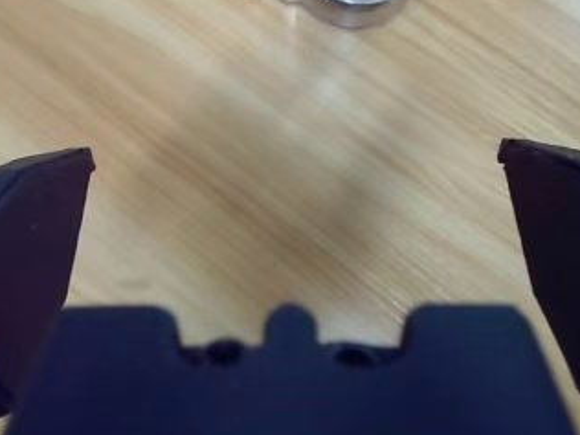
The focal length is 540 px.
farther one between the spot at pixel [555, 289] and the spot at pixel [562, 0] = spot at pixel [562, 0]
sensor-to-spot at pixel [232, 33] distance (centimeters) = 27.7
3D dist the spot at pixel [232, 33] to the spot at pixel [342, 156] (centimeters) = 8.6
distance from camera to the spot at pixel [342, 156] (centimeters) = 27.0
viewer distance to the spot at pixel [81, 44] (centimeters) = 27.5
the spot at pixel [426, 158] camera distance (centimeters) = 27.0
